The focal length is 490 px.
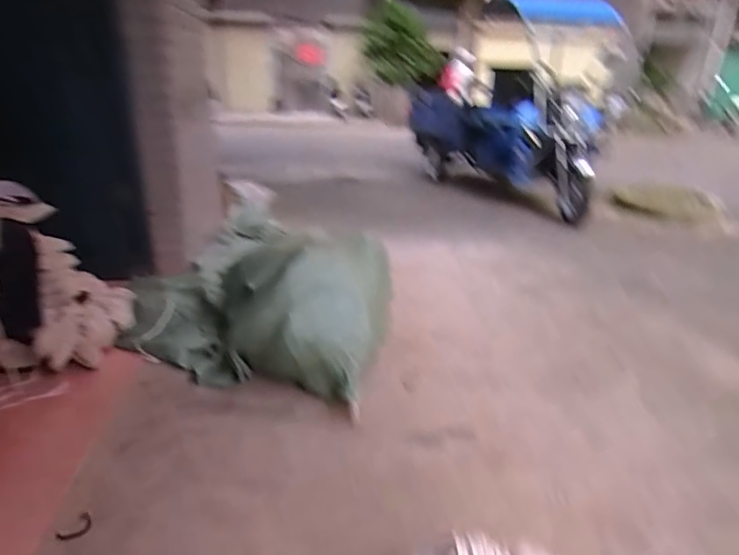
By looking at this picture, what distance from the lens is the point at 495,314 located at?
2.06 m

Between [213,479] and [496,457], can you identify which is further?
[496,457]

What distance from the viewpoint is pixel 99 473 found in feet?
3.62

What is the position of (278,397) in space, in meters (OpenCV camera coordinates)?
(-0.257, 0.339, 1.389)

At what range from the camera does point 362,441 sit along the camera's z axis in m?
1.27

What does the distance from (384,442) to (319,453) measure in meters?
0.18

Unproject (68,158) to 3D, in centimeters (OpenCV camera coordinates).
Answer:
(-94.9, -37.5, 155.0)

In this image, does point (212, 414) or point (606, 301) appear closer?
point (212, 414)

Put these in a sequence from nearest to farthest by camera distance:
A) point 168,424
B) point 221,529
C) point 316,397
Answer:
point 221,529, point 168,424, point 316,397

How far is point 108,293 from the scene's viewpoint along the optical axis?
1.64 m

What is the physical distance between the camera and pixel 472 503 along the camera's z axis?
45.61 inches

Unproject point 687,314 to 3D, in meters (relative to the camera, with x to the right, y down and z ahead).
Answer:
(1.320, 0.155, 2.038)

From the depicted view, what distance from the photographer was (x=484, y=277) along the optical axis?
238.0 cm

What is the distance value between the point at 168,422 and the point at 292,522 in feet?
1.47

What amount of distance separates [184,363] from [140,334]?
22.3 cm

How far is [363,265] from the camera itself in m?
1.59

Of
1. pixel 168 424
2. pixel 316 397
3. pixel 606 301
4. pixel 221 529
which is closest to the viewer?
pixel 221 529

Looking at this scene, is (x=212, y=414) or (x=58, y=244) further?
(x=58, y=244)

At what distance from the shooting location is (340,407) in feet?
4.49

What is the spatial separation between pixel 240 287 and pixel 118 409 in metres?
0.46

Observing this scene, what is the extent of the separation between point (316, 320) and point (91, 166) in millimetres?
928

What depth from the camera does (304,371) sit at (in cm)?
139.9

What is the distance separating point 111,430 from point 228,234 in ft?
4.83
